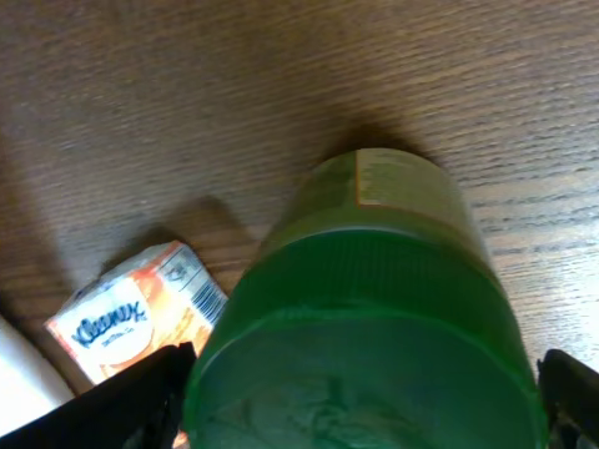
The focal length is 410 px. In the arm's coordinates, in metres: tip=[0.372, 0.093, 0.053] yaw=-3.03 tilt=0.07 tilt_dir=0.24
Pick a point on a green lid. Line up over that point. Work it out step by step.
Green lid: pixel (373, 287)
Going straight down, the gripper lands at: (370, 244)
Gap right in the picture ≈ 0.004 m
Gap up in the picture ≈ 0.032 m, ignoring height (the point only appears below the landing spot because of the viewpoint)
Picture right, in the arm's axes = (cos(yaw), sin(yaw)) = (cos(-3.03), sin(-3.03)) = (-0.994, -0.111)
Picture up, in the arm's axes = (-sin(yaw), cos(yaw)) = (0.111, -0.994)
Move = gap right × picture right + gap up × picture up = 0.004 × (-0.994, -0.111) + 0.032 × (0.111, -0.994) = (0.000, -0.032) m
Goal = tip + move = (0.372, 0.093) + (0.000, -0.032) = (0.372, 0.061) m
Length of the move = √(0.000² + (-0.032)²) = 0.032 m
Lined up to begin with (within 0.02 m)? 0.032 ≥ 0.02, so no
